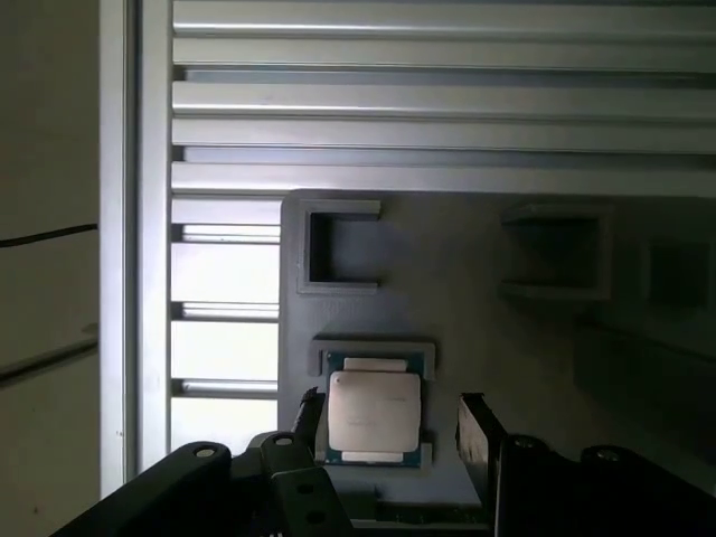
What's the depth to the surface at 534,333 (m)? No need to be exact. 0.21 m
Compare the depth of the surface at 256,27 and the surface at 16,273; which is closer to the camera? The surface at 256,27
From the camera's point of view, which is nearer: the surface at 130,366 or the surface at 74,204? The surface at 130,366
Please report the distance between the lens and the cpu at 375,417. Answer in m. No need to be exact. 0.20 m
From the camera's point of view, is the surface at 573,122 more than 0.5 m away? Nope
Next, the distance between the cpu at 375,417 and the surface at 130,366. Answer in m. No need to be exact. 0.13 m
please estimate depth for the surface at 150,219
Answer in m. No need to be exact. 0.22 m
